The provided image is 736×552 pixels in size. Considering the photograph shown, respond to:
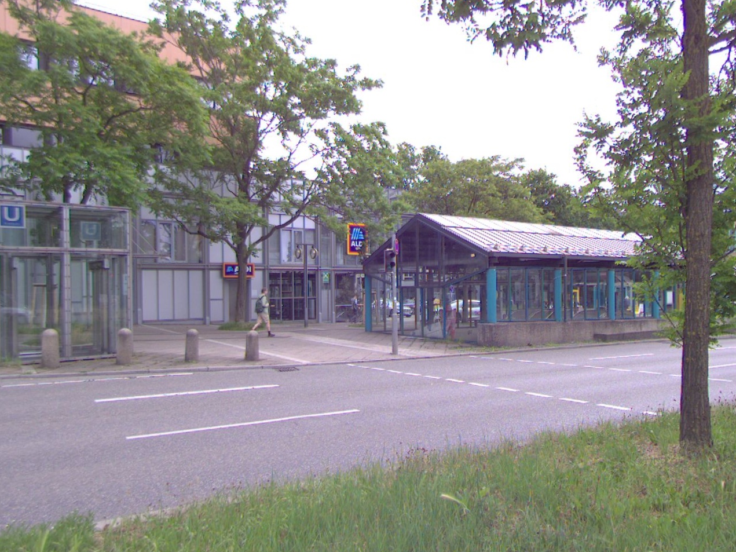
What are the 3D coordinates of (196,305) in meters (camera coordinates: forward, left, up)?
(29.49, 8.79, -1.47)

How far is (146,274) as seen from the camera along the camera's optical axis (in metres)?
28.1

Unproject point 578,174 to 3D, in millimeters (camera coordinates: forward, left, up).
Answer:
(4961, -1842, 852)

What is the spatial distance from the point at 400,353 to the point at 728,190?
11.5m

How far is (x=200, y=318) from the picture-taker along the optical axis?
96.9 feet

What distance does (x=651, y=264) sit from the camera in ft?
15.3

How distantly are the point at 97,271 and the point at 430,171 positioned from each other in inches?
838

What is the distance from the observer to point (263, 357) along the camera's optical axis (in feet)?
46.4

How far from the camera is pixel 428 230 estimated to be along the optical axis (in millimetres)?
23488

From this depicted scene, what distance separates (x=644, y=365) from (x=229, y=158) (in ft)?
58.6

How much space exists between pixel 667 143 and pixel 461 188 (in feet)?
103

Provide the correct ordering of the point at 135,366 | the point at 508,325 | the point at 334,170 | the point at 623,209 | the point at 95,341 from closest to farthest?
the point at 623,209
the point at 135,366
the point at 95,341
the point at 508,325
the point at 334,170

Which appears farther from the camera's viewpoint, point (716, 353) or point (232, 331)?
point (232, 331)

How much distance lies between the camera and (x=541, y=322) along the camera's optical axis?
19931mm

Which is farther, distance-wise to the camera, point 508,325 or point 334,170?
point 334,170

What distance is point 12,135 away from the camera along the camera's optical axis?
3067 centimetres

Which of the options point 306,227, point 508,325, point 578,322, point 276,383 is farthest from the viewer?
point 306,227

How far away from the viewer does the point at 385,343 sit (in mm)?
17949

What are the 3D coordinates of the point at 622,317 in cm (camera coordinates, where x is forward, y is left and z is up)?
(2309, -1042, -164)

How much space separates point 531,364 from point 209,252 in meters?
21.1

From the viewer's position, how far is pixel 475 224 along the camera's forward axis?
71.0ft

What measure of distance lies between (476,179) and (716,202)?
85.6ft
